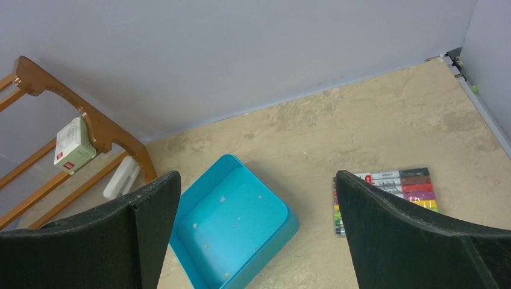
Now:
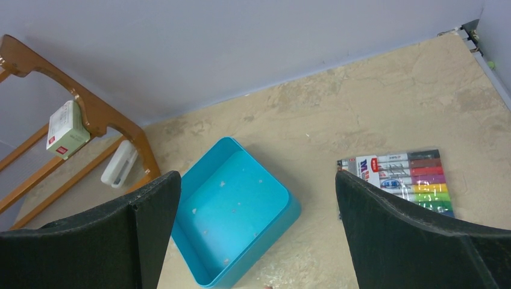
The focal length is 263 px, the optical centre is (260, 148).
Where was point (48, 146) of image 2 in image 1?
[56, 162]
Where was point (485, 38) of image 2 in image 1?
[468, 64]
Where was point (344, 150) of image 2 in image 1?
[339, 168]
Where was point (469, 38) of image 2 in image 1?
[453, 64]
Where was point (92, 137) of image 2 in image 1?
[98, 153]
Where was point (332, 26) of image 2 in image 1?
[328, 52]
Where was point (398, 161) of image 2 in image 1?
[390, 178]
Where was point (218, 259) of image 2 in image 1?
[218, 274]
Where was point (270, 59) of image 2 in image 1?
[270, 81]
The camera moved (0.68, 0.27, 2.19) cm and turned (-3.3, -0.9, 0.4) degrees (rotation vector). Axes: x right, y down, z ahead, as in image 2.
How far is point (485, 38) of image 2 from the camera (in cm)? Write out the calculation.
In image 1: (468, 64)
Lens distortion: small
With the camera's turn undone = (468, 64) rotated by (3.3, 0.9, -0.4) degrees = (479, 44)
Disparity in x = 479 - 485 = -6 px, too small to triangulate
Depth ≈ 44.9 cm
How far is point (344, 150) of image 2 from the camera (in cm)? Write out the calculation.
In image 1: (339, 168)
Lens distortion: small
With the camera's turn undone = (339, 168) rotated by (3.3, 0.9, -0.4) degrees = (343, 152)
Disparity in y = 152 - 150 = 2 px, too small to triangulate
Depth ≈ 43.1 cm
